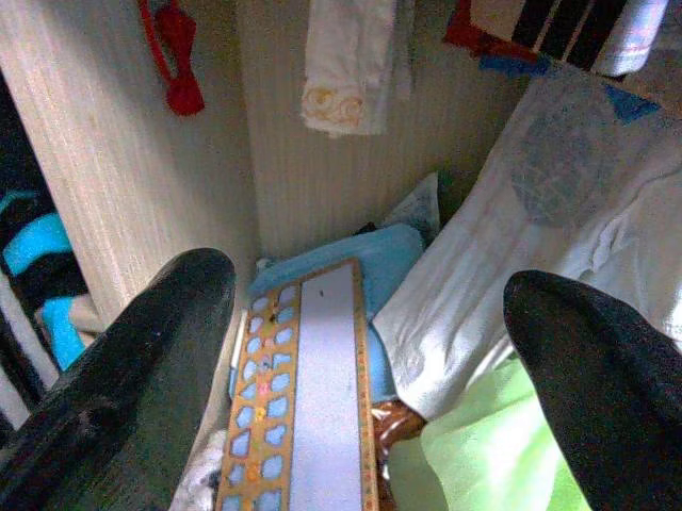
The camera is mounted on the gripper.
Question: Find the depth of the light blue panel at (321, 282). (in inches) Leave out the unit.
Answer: 25.0

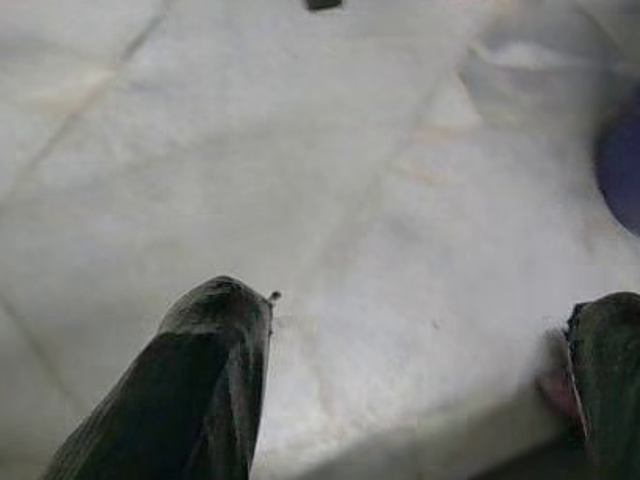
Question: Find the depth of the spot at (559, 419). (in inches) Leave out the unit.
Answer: 26.5

